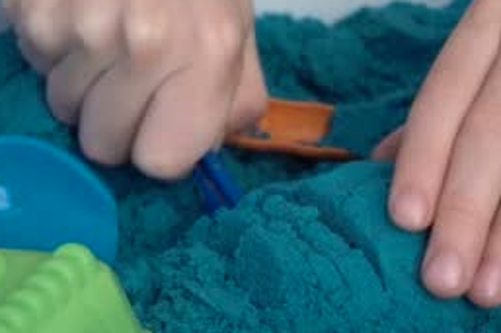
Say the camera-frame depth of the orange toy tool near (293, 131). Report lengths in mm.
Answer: roughly 576 mm
